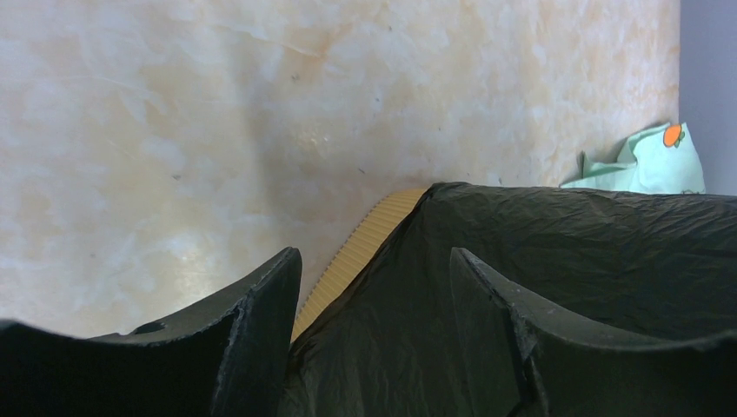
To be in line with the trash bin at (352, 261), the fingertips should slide 16 millimeters left.
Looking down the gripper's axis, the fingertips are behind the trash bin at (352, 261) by 66 millimeters.
